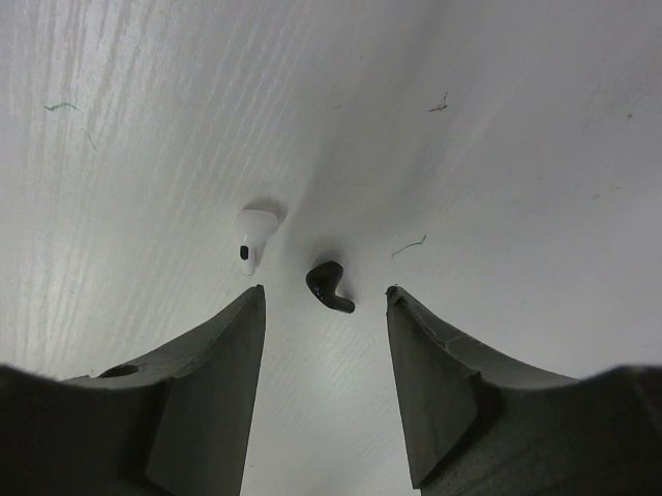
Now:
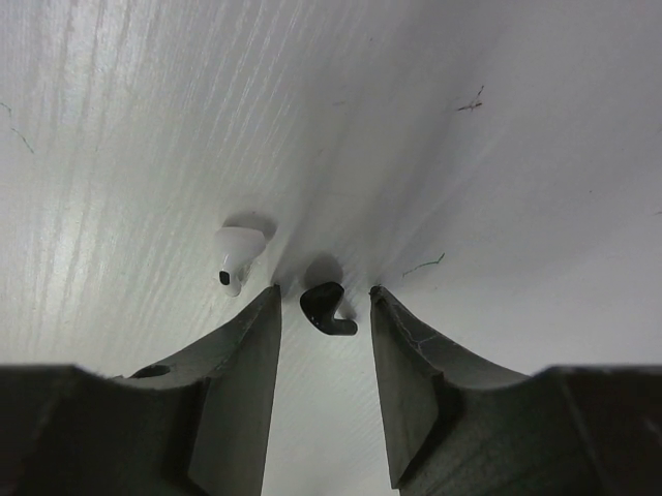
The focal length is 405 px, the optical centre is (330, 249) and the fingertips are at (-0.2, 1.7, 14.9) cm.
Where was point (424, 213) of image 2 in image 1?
[408, 199]
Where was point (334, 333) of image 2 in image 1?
[335, 307]
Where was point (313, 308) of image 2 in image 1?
[317, 284]
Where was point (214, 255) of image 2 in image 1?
[234, 236]
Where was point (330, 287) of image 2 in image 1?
[331, 266]
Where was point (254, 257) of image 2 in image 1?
[269, 238]
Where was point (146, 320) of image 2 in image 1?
[170, 303]
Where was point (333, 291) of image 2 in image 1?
[334, 270]
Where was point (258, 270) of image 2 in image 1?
[270, 251]
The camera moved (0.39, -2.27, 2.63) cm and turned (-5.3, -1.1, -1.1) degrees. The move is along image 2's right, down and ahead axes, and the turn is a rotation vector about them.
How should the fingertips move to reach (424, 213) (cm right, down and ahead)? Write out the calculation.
In image 1: (408, 199)
Lens distortion: small
Corrected for the turn = (408, 199) rotated by (5.3, 1.1, 1.1) degrees = (419, 162)
Shift in y = 162 - 213 = -51 px
Pixels from centre = 162 - 249 = -87 px
Depth = (focal length * move down - pixels from centre * move ahead) / shift = (405 * (-2.27) - (-87) * 2.63) / (-51) = (-919.35 - (-228.81)) / (-51) = -690.54 / (-51) = 13.5 cm
Right of the camera = (x - centre x) * depth / focal length = (424 - 330) * 13.5 / 405 = 3.1 cm
Down from the camera = (y - centre y) * depth / focal length = (213 - 249) * 13.5 / 405 = -1.2 cm
Offset = (right, down, depth) - fingertips = (3.1, -1.2, 13.5) - (-0.2, 1.7, 14.9) = (3.3, -2.9, -1.4) cm
Between the fingers? no
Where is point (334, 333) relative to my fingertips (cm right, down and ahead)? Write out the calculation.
In image 1: (335, 307)
Lens distortion: small
Corrected for the turn = (335, 307) rotated by (5.3, 1.1, 1.1) degrees = (342, 269)
Shift in y = 269 - 333 = -64 px
Pixels from centre = 269 - 249 = 20 px
Depth = (focal length * move down - pixels from centre * move ahead) / shift = (405 * (-2.27) - 20 * 2.63) / (-64) = (-919.35 - 52.6) / (-64) = -971.95 / (-64) = 15.2 cm
Right of the camera = (x - centre x) * depth / focal length = (334 - 330) * 15.2 / 405 = 0.2 cm
Down from the camera = (y - centre y) * depth / focal length = (333 - 249) * 15.2 / 405 = 3.2 cm
Offset = (right, down, depth) - fingertips = (0.2, 3.2, 15.2) - (-0.2, 1.7, 14.9) = (0.4, 1.5, 0.3) cm
Between the fingers? maybe
